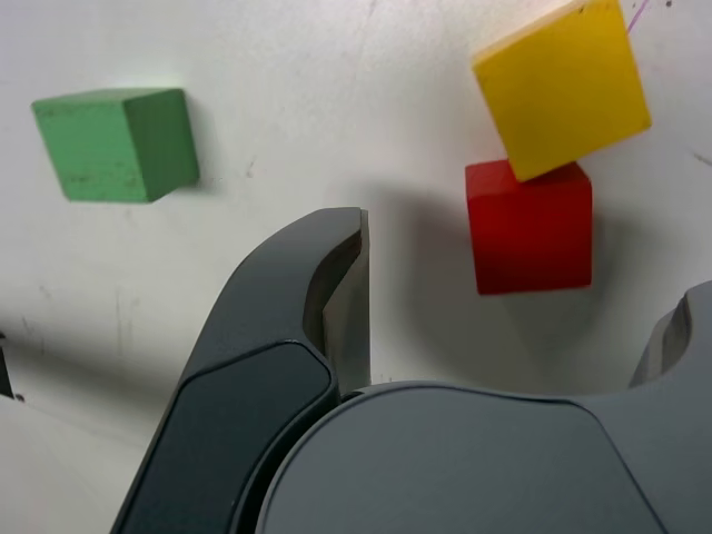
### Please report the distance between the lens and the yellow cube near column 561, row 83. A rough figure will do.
0.13 metres from the camera.

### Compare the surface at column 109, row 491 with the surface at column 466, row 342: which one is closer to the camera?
The surface at column 466, row 342 is nearer.

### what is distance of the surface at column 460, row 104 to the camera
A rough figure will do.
About 0.17 metres.

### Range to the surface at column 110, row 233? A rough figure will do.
Close to 0.24 metres.

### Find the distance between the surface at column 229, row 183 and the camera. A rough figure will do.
Roughly 0.21 metres from the viewpoint.

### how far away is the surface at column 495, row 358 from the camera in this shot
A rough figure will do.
It's about 0.23 metres away.

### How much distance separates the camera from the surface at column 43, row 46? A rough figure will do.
0.19 metres or so.

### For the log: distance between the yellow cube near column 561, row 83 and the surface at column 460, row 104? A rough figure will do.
It comes to 0.05 metres.

